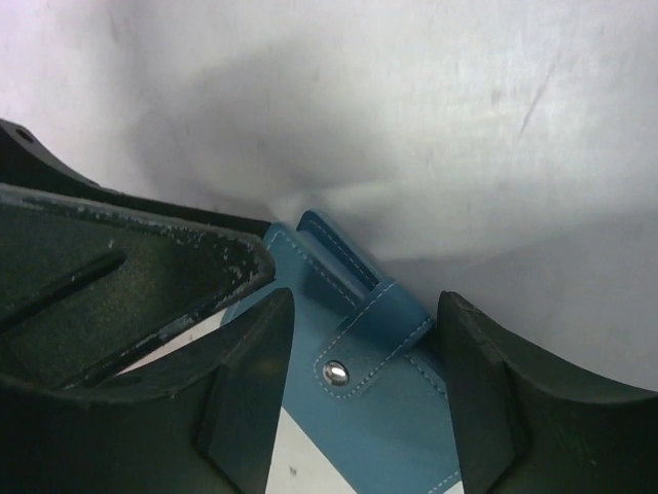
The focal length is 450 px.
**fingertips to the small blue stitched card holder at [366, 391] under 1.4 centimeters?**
No.

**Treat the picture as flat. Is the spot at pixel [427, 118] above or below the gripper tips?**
Above.

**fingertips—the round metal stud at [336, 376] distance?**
2.9 centimeters.

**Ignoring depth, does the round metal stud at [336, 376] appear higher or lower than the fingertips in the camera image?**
Lower.

